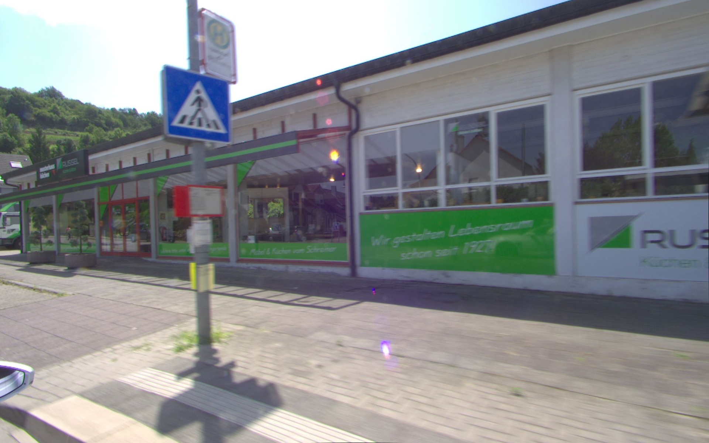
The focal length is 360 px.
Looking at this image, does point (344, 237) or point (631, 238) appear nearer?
point (631, 238)

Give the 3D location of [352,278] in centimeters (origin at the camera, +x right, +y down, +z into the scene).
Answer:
(-6, 116, 867)

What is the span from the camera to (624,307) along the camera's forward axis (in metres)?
5.48

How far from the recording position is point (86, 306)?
20.7ft

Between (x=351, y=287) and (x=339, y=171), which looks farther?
(x=339, y=171)

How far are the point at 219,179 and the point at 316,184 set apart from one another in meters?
3.47

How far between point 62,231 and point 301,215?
1294cm

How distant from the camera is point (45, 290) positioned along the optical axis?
8.04 meters

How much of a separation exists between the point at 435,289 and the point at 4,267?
1410 centimetres

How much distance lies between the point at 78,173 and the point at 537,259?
13.9m

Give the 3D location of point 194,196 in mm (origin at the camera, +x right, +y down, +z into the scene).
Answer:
(-7755, -1451, 17553)

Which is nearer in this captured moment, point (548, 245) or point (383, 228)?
point (548, 245)

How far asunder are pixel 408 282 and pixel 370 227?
154 centimetres

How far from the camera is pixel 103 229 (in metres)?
16.1

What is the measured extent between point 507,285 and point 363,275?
10.6 feet

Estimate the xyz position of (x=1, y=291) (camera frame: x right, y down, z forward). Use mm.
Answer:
(-7994, 1386, 8200)

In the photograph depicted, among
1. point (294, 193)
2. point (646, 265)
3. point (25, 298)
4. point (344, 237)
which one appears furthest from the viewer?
point (294, 193)

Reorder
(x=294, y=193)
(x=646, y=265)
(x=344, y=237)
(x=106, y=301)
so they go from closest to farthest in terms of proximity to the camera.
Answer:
(x=646, y=265) → (x=106, y=301) → (x=344, y=237) → (x=294, y=193)

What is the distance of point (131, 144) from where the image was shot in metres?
13.3

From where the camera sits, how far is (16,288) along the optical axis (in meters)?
8.46

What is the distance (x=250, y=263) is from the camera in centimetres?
1088

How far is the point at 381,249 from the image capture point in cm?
851

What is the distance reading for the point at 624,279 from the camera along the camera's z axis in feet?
19.9
